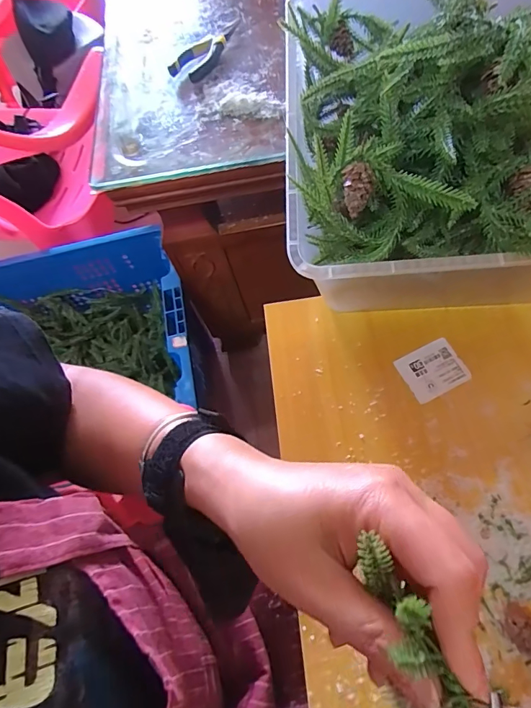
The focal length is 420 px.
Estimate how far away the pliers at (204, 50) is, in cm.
61.3
